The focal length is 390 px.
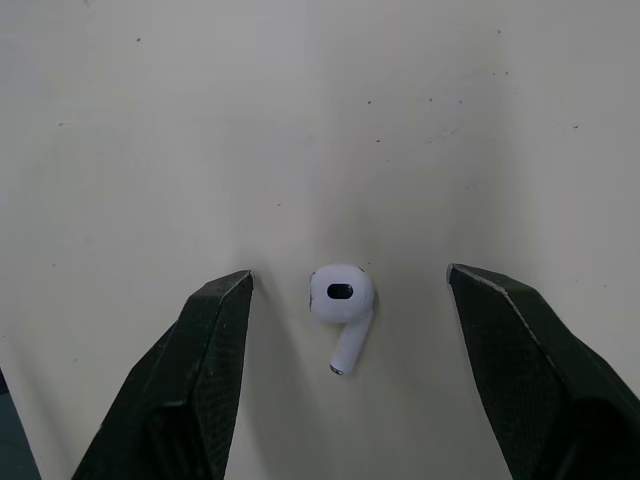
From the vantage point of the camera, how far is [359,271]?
0.105m

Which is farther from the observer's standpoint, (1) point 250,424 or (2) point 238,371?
(1) point 250,424

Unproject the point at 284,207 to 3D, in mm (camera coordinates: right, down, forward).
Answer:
(-10, -9, 106)

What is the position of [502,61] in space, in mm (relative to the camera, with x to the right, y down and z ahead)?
(48, -47, 102)

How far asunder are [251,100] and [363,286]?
5.8 centimetres

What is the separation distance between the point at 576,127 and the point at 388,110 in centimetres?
5.1

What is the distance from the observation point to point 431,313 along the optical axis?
0.108 meters

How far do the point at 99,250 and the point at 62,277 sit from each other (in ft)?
0.047

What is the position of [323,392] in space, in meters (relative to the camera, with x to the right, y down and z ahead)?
(0.001, 0.043, 0.111)

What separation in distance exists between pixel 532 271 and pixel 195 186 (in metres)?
0.096

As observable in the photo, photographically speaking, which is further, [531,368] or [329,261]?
[329,261]

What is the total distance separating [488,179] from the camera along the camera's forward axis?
10.5cm

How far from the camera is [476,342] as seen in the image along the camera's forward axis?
0.089 m

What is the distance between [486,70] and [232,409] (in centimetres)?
10.3

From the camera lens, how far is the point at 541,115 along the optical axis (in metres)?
0.103

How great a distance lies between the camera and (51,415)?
119 millimetres

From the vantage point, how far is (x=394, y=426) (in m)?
0.111

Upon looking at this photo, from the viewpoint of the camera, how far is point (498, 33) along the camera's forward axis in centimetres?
10.0

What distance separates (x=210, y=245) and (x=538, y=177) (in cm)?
9.2

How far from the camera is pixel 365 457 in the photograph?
11.3cm

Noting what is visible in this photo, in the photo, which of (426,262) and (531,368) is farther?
(426,262)
